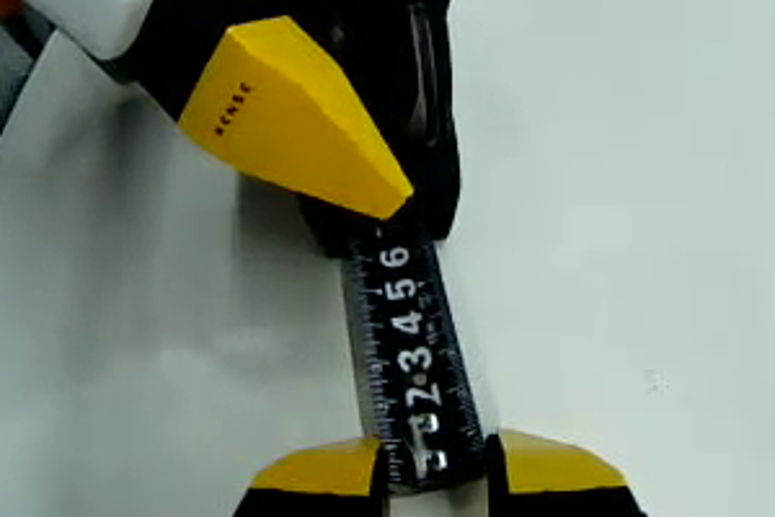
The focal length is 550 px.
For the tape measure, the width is 24 millimetres.
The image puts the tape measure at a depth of 121 millimetres.
